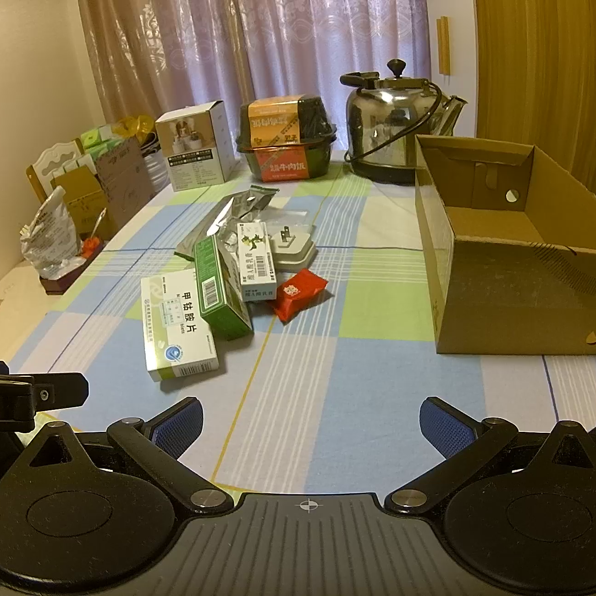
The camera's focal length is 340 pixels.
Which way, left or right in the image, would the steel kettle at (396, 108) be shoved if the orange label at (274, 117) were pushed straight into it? Right
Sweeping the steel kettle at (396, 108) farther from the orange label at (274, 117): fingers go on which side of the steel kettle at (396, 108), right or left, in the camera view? Left
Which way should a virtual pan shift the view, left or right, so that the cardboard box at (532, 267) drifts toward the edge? Left
